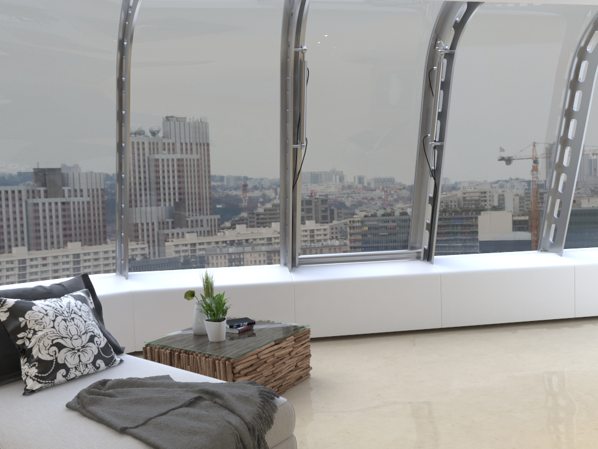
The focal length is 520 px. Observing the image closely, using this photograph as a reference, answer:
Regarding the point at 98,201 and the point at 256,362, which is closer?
the point at 256,362

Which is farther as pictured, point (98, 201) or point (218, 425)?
point (98, 201)

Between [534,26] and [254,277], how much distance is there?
3.70 meters

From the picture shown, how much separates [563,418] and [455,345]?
168 cm

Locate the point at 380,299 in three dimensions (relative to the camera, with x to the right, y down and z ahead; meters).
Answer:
(0.83, 0.76, 5.28)

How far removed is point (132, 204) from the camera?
516cm

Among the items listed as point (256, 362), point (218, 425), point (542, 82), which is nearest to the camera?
point (218, 425)

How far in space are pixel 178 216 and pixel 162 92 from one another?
4.04 ft

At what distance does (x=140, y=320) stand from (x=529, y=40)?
4.71 metres

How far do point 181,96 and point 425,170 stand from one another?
2.56 meters

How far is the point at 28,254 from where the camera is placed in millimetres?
4702

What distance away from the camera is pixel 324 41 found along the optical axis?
4.89m

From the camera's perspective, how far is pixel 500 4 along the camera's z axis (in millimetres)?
4790

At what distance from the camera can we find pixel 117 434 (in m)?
2.24

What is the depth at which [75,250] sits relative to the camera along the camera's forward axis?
498 centimetres

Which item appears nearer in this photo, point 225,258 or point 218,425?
point 218,425

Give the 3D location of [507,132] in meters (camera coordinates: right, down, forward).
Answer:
(2.23, -0.99, 5.56)

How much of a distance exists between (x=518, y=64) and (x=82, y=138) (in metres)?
4.35

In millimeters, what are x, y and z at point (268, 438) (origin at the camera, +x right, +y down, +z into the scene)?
(-146, 1035, 2512)

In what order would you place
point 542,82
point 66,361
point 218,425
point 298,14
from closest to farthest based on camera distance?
1. point 218,425
2. point 66,361
3. point 298,14
4. point 542,82

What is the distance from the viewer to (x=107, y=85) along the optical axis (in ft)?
15.4

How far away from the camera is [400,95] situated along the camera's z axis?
5.24 m

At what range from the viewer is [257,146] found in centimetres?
517
